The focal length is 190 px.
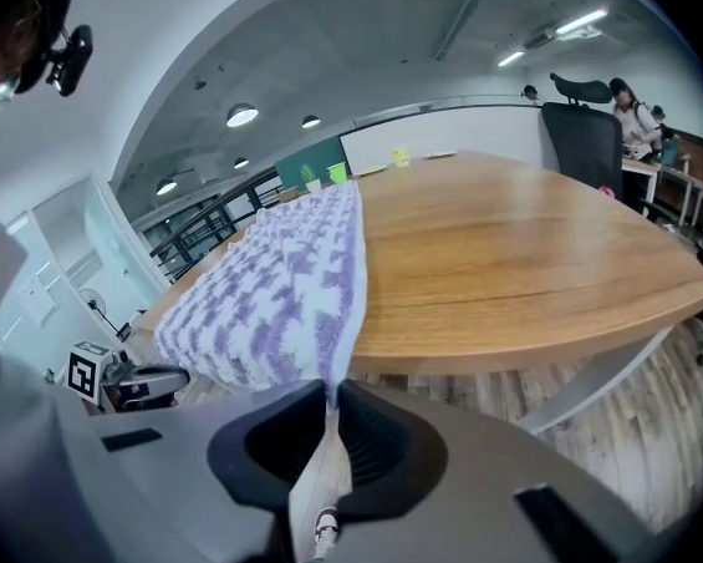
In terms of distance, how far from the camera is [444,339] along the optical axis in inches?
3.80

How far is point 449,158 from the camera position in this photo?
611mm

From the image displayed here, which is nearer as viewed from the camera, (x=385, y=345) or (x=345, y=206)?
(x=385, y=345)

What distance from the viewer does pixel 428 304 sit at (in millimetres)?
119

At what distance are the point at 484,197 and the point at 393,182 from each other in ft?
0.90

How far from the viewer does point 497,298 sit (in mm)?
105

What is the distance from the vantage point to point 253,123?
398.7 cm

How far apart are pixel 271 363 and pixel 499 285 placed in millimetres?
166

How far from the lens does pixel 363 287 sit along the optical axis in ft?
0.47

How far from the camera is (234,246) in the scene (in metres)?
0.41

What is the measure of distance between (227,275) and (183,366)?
5.91 inches

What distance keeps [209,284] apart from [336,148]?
0.98m

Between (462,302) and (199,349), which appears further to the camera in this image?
(199,349)

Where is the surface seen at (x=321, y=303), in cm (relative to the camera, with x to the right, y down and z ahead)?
(-2.2, 1.6, 13.4)

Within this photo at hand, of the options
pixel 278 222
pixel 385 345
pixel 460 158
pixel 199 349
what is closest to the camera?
pixel 385 345

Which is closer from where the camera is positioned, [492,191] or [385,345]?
[385,345]

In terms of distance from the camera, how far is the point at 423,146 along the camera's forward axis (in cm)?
78.9

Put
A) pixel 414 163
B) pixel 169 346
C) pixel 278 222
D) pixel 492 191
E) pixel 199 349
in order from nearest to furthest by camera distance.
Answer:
1. pixel 199 349
2. pixel 169 346
3. pixel 492 191
4. pixel 278 222
5. pixel 414 163

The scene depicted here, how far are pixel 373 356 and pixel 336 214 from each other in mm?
271

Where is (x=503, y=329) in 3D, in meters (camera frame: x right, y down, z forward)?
(0.085, 0.026, 0.088)

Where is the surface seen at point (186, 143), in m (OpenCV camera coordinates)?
(-4.004, -3.515, 3.041)

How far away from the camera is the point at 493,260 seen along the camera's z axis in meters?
0.13

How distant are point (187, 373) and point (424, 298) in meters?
0.32
